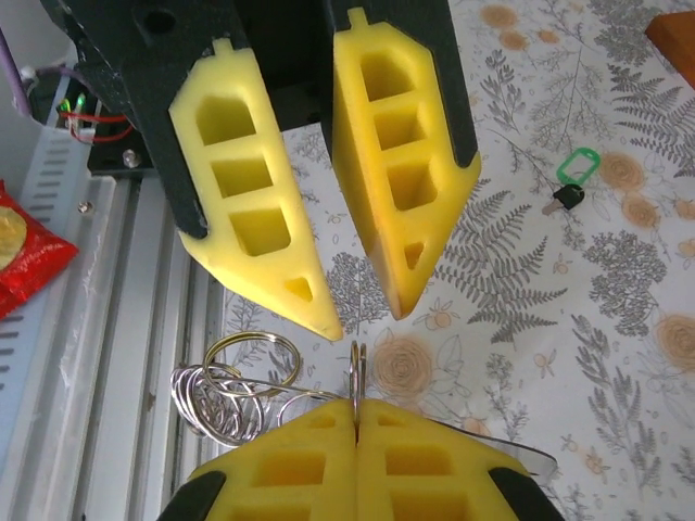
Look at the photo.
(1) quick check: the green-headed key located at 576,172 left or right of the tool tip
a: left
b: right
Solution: b
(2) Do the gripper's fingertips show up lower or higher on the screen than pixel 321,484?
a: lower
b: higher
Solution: b
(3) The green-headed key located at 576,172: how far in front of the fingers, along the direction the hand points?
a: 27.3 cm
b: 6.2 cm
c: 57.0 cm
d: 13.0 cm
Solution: a
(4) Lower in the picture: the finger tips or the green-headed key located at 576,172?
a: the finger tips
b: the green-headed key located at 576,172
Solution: a
